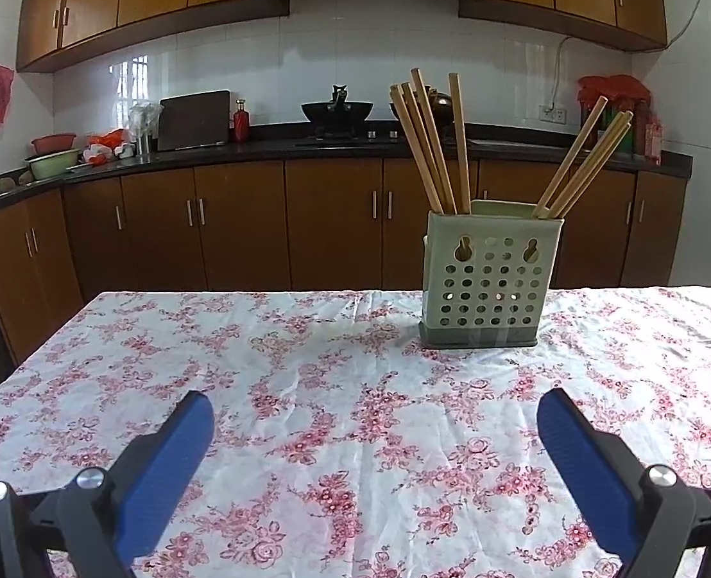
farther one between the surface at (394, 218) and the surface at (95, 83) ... the surface at (95, 83)
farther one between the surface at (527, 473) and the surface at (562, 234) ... the surface at (562, 234)
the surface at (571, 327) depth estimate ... 0.43 metres
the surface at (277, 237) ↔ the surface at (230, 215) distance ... 0.22 metres
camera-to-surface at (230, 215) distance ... 1.52 metres
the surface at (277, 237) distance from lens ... 1.56 metres
